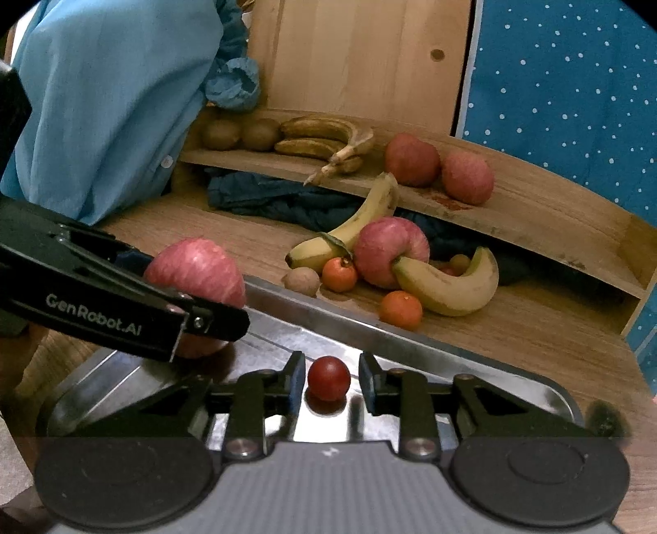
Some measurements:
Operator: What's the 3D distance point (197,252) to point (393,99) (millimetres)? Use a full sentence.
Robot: Taking depth into account, point (197,252) and point (393,99) are 352 mm apart.
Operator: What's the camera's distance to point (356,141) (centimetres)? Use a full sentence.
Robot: In this image, the depth of point (356,141) is roughly 31.8 cm.
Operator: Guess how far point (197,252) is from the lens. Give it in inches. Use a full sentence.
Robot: Point (197,252) has a depth from the camera of 5.9 in.
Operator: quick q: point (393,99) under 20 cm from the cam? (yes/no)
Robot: no
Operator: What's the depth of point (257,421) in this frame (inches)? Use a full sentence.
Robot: In camera coordinates, point (257,421) has a depth of 2.6 in.
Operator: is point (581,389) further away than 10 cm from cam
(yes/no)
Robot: yes
